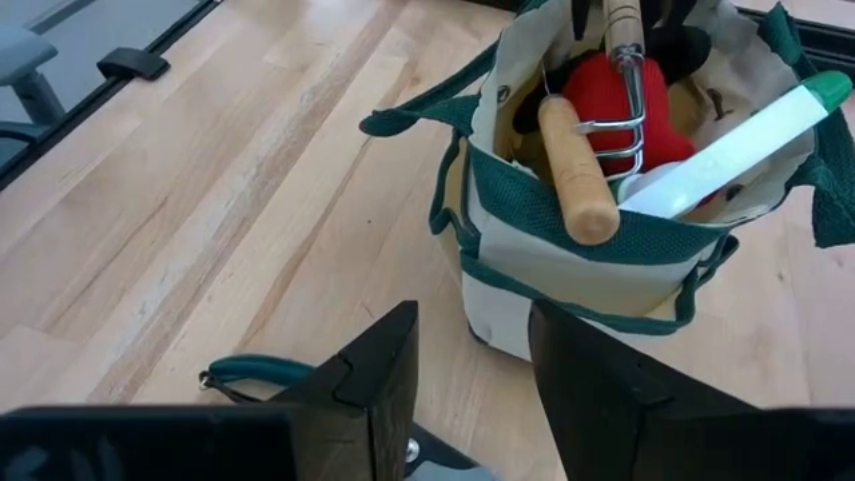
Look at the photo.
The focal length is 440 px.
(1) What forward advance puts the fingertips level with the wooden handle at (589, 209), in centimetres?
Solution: 3.0 centimetres ahead.
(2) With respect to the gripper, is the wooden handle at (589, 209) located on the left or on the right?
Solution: Hmm, right.
